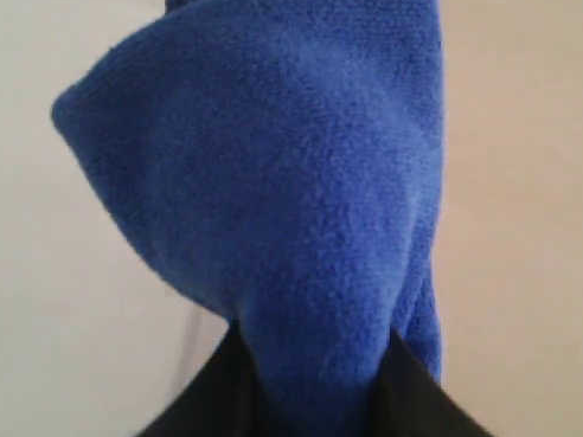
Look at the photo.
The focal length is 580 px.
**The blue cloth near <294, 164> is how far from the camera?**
about 93mm

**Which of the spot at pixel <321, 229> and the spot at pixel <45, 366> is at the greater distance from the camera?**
the spot at pixel <45, 366>

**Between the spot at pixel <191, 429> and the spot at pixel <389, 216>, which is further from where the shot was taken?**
the spot at pixel <389, 216>

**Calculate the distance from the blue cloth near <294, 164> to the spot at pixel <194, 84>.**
about 24mm

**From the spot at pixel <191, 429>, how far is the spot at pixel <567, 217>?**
about 236mm

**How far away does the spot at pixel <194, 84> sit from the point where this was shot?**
about 101mm

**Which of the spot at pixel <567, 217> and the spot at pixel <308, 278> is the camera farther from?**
the spot at pixel <567, 217>

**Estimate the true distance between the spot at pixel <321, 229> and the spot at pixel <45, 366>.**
about 159mm

